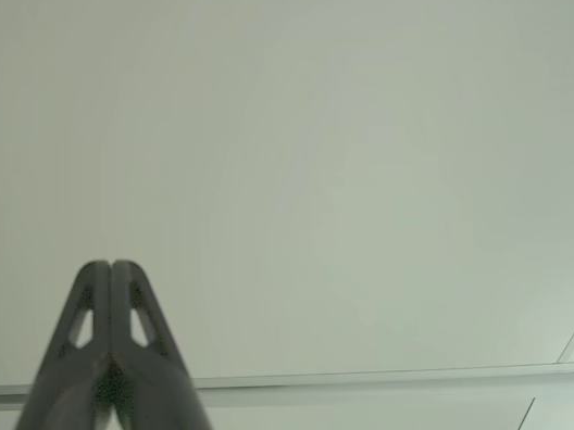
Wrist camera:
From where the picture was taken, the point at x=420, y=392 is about 996 mm away.
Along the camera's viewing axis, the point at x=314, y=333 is 882 mm out.
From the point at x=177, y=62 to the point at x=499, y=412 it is 852 mm.
